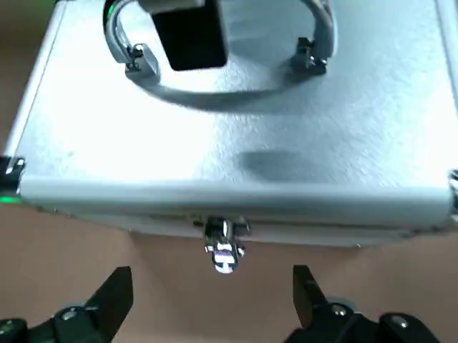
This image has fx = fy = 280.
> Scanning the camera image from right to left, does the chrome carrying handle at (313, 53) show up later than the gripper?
no
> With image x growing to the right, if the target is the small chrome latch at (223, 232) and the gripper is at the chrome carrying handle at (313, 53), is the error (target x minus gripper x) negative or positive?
negative
